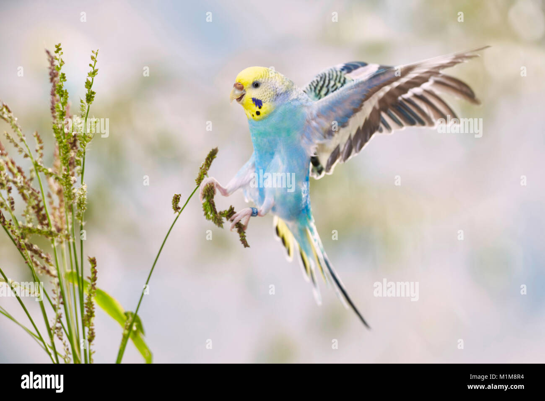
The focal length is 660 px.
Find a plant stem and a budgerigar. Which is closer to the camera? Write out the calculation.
Plant stem: pixel (146, 282), depth ≈ 38.2 cm
Budgerigar: pixel (327, 139), depth ≈ 46.6 cm
Compare the depths: 38.2 < 46.6
Closer: plant stem
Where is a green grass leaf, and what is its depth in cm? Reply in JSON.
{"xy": [116, 314], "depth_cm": 42.1}
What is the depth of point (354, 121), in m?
0.458
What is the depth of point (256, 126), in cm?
45.7
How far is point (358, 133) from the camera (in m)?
0.465
